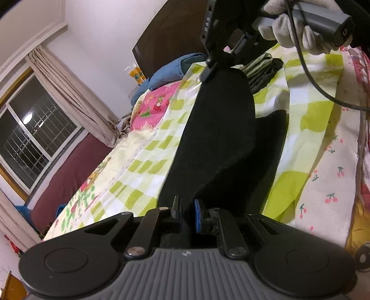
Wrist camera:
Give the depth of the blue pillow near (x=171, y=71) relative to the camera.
approximately 0.754 m
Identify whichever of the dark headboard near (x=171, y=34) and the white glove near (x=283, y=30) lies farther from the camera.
the dark headboard
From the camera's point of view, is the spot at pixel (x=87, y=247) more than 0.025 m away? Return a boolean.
true
